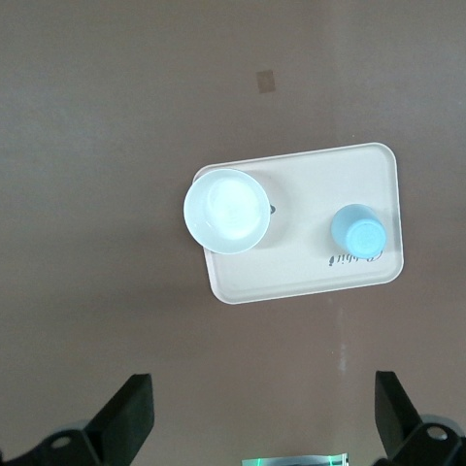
Of the light blue cup located at (358, 232) and the white bowl located at (226, 213), which is nearer to your fingertips? light blue cup
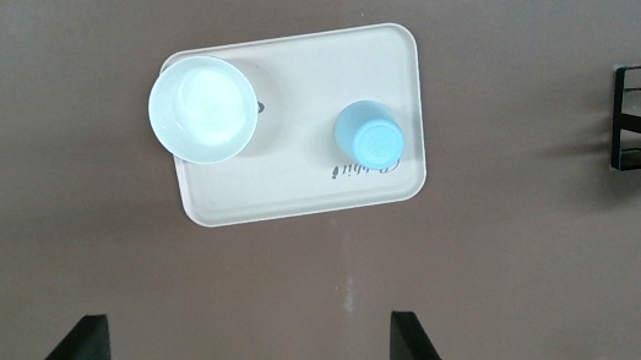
Of the white bowl located at (202, 112) and the light blue cup located at (369, 136), which is nearer to your fingertips? light blue cup
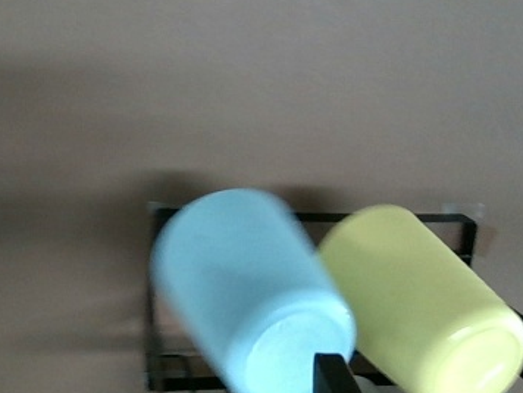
Of the yellow cup located at (438, 331) and the light blue cup located at (240, 273), which is nearer to your fingertips? light blue cup
